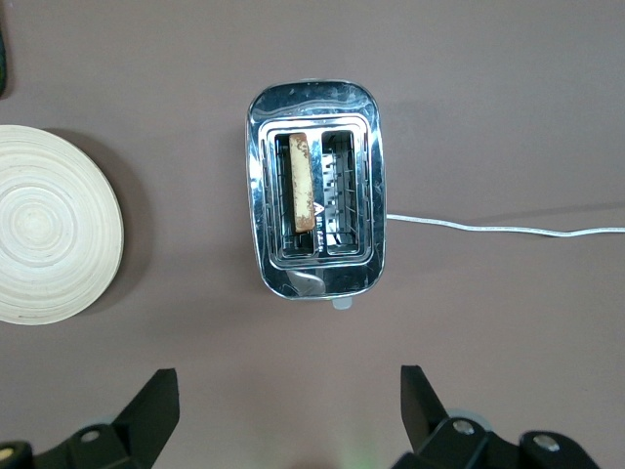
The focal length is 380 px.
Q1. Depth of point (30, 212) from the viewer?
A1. 23.3 inches

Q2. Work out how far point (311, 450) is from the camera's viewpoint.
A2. 26.4 inches

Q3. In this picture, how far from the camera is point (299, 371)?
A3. 25.5 inches

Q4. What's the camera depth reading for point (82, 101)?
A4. 22.7 inches

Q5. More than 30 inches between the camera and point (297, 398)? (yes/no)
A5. no

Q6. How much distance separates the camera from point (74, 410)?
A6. 25.6 inches

